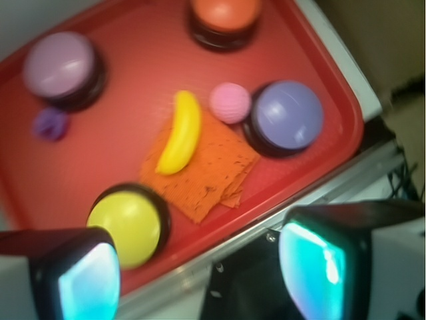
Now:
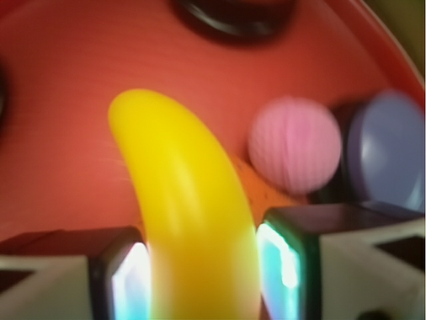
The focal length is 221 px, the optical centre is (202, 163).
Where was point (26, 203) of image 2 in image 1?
[118, 115]
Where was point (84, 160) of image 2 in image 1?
[144, 99]
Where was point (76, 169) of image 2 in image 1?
[141, 102]
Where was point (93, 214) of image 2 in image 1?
[147, 123]
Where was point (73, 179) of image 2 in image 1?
[139, 107]
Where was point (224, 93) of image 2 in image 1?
[214, 72]
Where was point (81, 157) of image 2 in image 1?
[143, 98]
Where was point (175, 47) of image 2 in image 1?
[191, 46]
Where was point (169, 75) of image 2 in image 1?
[187, 61]
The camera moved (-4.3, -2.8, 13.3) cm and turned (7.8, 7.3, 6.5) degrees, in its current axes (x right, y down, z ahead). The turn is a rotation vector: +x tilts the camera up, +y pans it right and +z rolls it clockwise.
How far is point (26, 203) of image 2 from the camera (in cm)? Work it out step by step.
In image 1: (118, 115)
Lens distortion: too large to triangulate
Depth ≈ 10.1 cm
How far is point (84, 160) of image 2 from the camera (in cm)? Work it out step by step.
In image 1: (144, 99)
Lens distortion: small
With the camera's turn undone = (144, 99) rotated by (-7.8, -7.3, -6.5) degrees = (109, 137)
Disparity in x = 109 - 84 = 25 px
Pixels from centre = 109 - 202 = -93 px
Depth = (focal length · move right - pixels from centre · move ahead) / disparity = (221 · (-4.3) - (-93) · 13.3) / 25 = (-950.3 - (-1236.9)) / 25 = 286.6 / 25 = 11.5 cm
